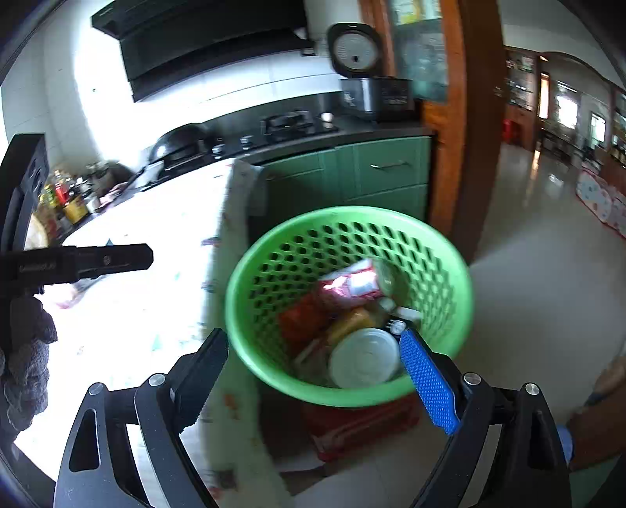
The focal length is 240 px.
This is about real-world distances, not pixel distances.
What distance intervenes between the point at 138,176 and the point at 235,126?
528 millimetres

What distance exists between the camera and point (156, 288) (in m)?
0.261

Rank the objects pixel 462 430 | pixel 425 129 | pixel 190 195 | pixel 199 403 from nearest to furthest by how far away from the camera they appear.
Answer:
pixel 462 430
pixel 199 403
pixel 190 195
pixel 425 129

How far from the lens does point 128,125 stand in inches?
32.02

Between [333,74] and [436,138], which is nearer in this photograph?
[436,138]

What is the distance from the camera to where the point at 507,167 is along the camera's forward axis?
2172 mm

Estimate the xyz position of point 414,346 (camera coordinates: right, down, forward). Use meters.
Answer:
(0.046, 0.036, 0.097)

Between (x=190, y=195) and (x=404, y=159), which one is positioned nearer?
(x=190, y=195)

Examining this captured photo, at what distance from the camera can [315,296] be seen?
0.380 meters

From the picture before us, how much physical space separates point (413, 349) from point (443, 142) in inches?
37.70

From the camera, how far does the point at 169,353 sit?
0.191 meters

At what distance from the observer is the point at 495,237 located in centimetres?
131.6

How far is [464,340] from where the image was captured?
175mm

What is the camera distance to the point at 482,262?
3.905 ft

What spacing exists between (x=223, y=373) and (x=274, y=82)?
4.067ft

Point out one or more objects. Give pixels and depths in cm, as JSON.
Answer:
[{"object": "basket", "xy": [274, 250], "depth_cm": 33.0}, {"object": "can", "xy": [350, 283], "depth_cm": 34.0}, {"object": "red box", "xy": [364, 426], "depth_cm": 40.5}]

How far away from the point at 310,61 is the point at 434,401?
1339 mm

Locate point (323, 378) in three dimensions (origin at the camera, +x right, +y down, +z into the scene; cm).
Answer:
(1.7, 15.8, 31.5)
